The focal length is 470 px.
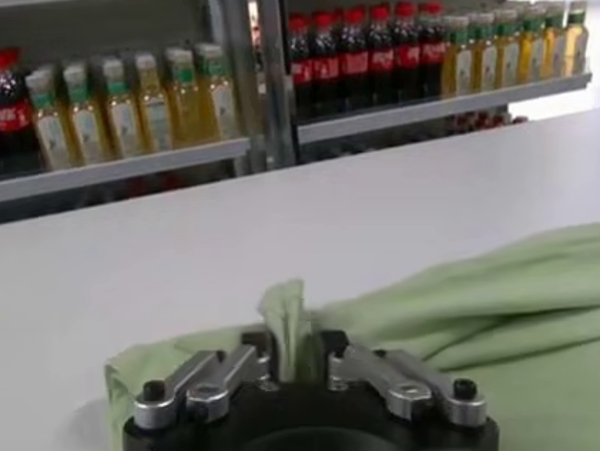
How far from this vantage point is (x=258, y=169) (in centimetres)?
106.1

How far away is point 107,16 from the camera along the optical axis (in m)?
1.166

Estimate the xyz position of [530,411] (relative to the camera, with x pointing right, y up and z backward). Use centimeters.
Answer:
(10.6, -8.6, -22.3)

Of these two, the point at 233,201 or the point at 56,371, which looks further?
the point at 233,201

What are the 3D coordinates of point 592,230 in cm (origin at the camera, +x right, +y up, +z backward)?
(21.1, -0.3, -35.1)

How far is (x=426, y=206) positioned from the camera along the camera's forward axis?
0.433m

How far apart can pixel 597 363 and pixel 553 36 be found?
50.33 inches

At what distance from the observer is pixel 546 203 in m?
0.420

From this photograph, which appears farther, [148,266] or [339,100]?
[339,100]

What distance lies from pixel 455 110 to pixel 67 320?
112.9 cm

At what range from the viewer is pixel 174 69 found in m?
0.992

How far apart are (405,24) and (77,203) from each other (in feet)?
3.076

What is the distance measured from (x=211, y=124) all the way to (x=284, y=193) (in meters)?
0.621

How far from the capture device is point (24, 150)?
0.927 metres

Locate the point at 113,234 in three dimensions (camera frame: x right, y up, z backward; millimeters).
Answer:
(-175, -9, -426)

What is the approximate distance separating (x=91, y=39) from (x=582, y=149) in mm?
1135

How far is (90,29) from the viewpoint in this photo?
1.163 metres

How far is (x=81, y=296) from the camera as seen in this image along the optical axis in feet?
1.091

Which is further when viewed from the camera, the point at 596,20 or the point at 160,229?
the point at 596,20

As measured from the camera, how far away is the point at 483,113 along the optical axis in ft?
4.855

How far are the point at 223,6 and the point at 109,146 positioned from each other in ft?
1.266

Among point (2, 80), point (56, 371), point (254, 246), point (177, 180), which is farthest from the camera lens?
point (177, 180)

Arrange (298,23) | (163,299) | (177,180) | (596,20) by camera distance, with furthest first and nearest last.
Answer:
(596,20)
(177,180)
(298,23)
(163,299)
